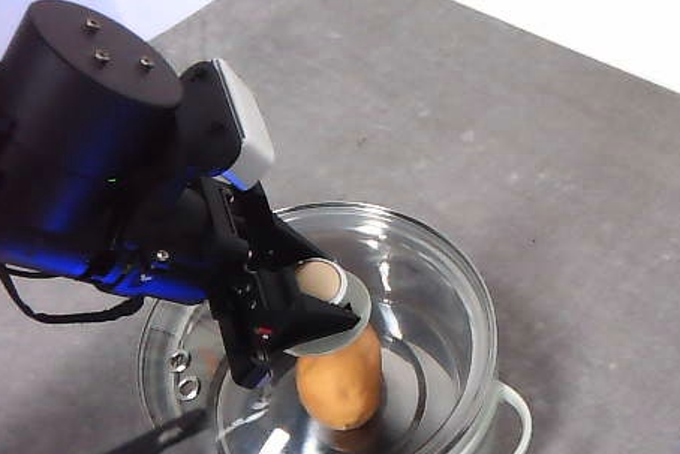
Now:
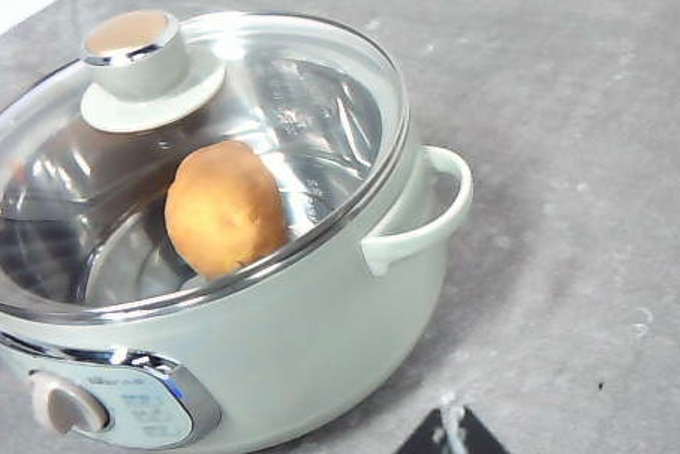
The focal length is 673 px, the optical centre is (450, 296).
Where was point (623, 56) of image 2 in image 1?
[675, 235]
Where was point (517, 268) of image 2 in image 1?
[547, 435]
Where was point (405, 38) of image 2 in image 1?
[493, 159]
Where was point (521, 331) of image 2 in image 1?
out of view
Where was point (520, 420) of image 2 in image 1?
out of view
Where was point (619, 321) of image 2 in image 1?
out of view
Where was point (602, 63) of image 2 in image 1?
[655, 238]
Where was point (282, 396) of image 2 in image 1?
out of view
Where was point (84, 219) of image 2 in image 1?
hidden
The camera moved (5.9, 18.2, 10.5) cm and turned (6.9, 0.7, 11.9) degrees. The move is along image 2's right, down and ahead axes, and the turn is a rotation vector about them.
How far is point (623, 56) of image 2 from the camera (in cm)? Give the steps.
In image 1: (675, 235)
Lens distortion: small
Without the rotation = (675, 235) rotated by (-6.9, -0.7, -11.9) degrees = (655, 272)
Disparity in y = 272 - 56 = 216 px
Pixels from centre = 272 - 296 = -24 px
Depth = (focal length · move down - pixels from centre · move ahead) / disparity = (673 · 18.2 - (-24) · 10.5) / 216 = (12248.6 - (-252)) / 216 = 12500.6 / 216 = 57.9 cm
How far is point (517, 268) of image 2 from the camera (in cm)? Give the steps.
In image 1: (547, 435)
Lens distortion: small
Without the rotation = (547, 435) rotated by (-6.9, -0.7, -11.9) degrees = (577, 498)
Disparity in y = 498 - 268 = 230 px
Pixels from centre = 498 - 296 = 202 px
Depth = (focal length · move down - pixels from centre · move ahead) / disparity = (673 · 18.2 - 202 · 10.5) / 230 = (12248.6 - 2121) / 230 = 10127.6 / 230 = 44.0 cm
